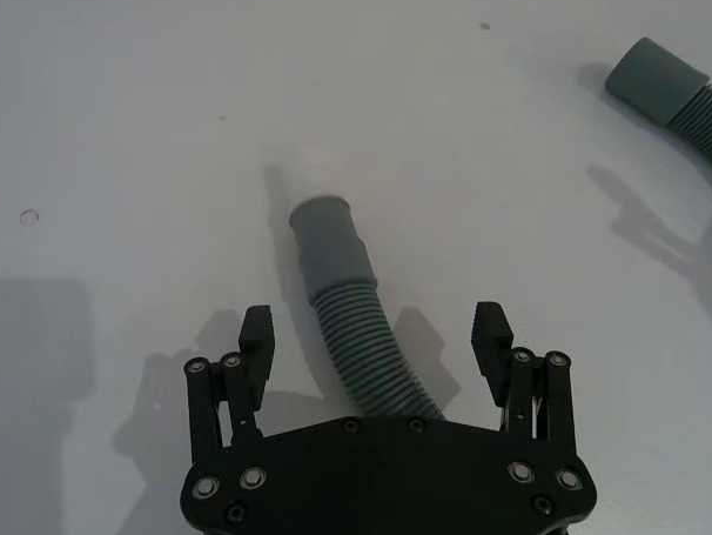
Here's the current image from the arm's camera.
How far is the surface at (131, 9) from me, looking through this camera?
20.7 cm.
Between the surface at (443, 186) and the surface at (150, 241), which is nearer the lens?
The surface at (150, 241).
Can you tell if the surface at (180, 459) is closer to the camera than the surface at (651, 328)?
Yes.
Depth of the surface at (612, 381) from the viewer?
17.7 cm.
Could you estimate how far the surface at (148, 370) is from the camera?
15.0 cm.
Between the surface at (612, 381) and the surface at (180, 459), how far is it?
15.9 cm.
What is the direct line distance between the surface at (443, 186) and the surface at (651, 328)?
10.4 cm.
